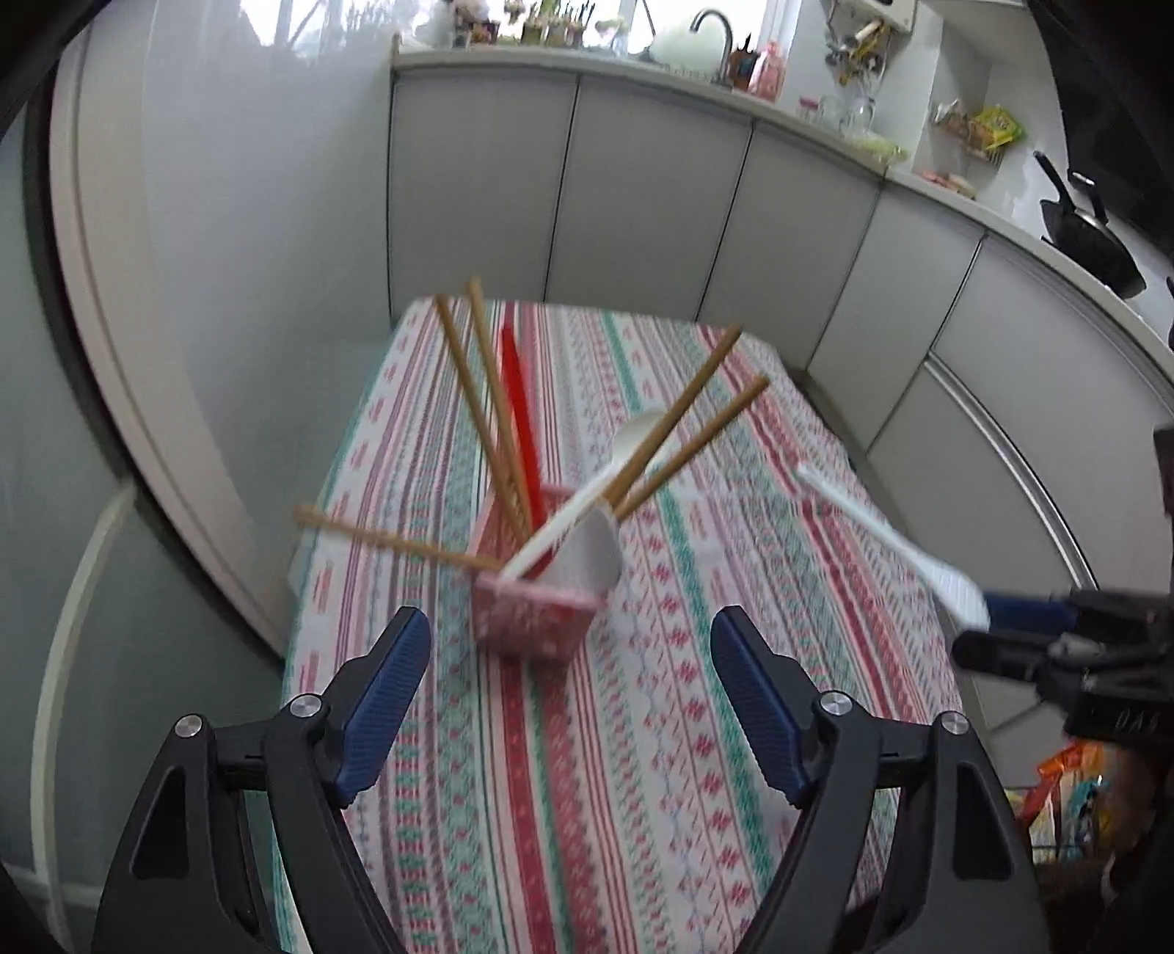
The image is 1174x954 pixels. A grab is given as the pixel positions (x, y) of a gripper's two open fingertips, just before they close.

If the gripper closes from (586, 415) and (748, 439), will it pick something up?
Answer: Yes

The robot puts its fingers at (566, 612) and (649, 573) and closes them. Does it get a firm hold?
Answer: Yes

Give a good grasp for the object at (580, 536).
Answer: [[508, 556], [628, 564]]

